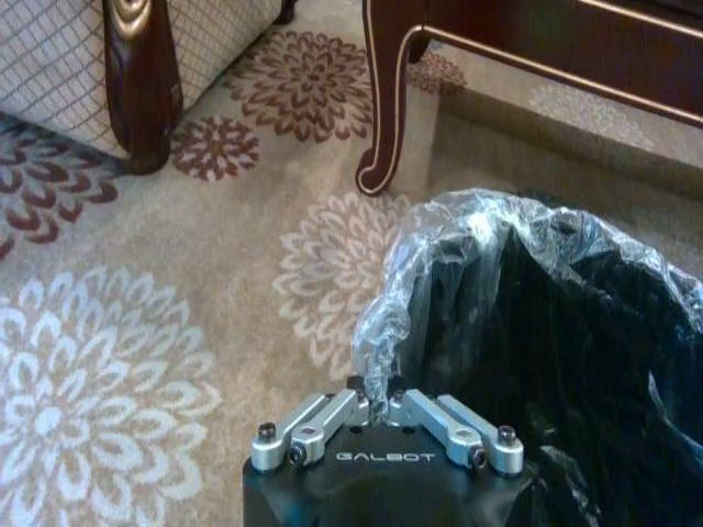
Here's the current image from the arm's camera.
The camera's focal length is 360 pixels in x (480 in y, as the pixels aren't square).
Of the curved table leg at (x=390, y=99) and the spot at (x=250, y=53), which sits deeper in the scene? Answer in a sentence.
Of the curved table leg at (x=390, y=99) and the spot at (x=250, y=53), the one sitting further away is the spot at (x=250, y=53).
Which is farther away in this picture, the spot at (x=535, y=221) or the spot at (x=368, y=232)? Answer in a sentence.
Of the spot at (x=535, y=221) and the spot at (x=368, y=232), the one farther from the camera is the spot at (x=368, y=232).
For this photo, is the spot at (x=604, y=197) or the spot at (x=626, y=36) closer to the camera? Answer in a sentence.
Out of the spot at (x=604, y=197) and the spot at (x=626, y=36), closest to the camera is the spot at (x=626, y=36).
